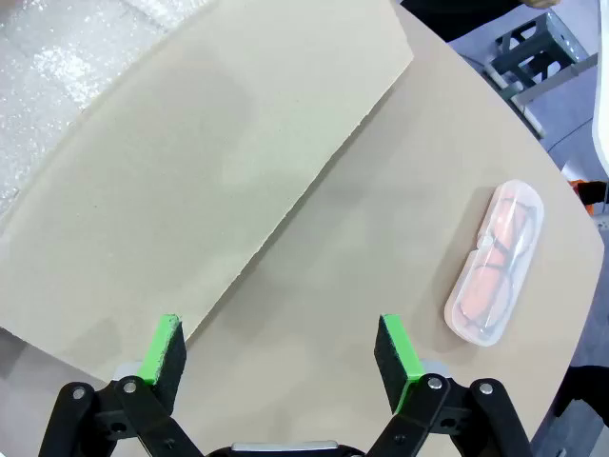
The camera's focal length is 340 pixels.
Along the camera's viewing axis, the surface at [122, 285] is 161 millimetres out.
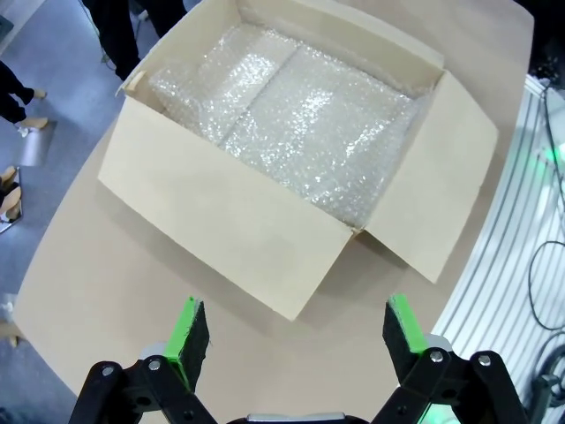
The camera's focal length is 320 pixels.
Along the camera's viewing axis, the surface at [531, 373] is 479 millimetres out.
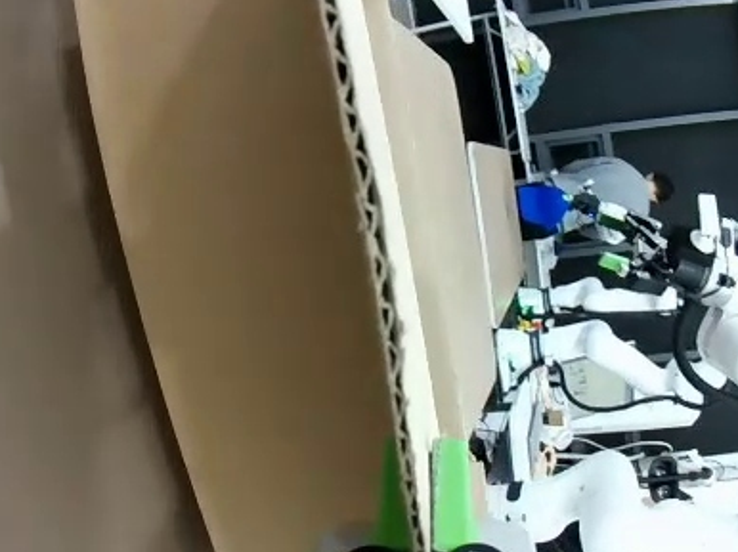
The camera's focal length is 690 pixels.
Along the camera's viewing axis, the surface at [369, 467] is 226 millimetres out.
